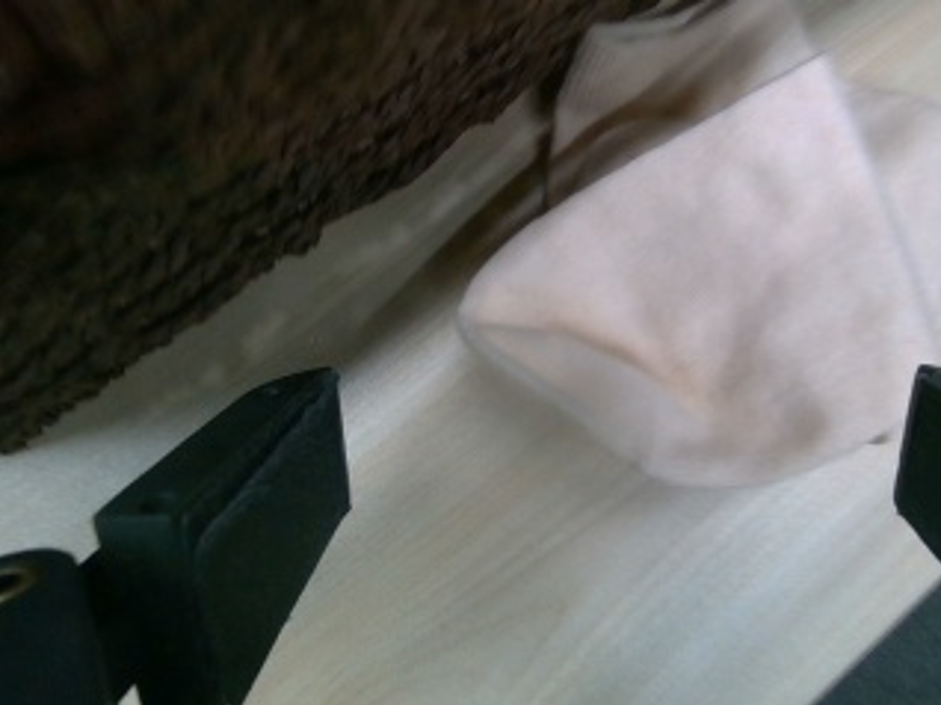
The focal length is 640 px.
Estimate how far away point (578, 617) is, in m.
0.166
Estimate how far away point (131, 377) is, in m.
0.145
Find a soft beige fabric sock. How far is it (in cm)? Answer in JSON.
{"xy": [705, 306], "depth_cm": 14.1}
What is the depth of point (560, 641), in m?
0.165
